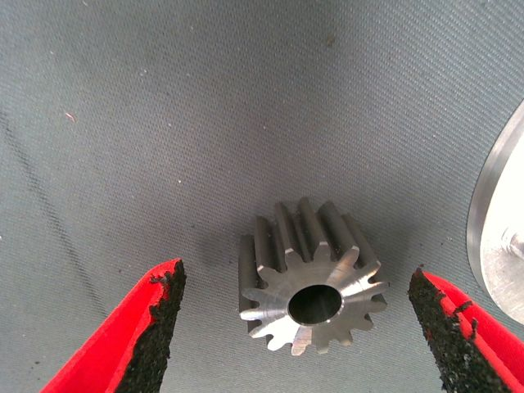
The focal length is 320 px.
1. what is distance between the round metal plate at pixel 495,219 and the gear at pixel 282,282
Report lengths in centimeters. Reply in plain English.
I'd say 7.7 cm.
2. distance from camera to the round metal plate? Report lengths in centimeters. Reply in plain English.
It's roughly 10.5 cm from the lens.
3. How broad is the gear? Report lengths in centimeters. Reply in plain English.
Probably around 3.9 cm.
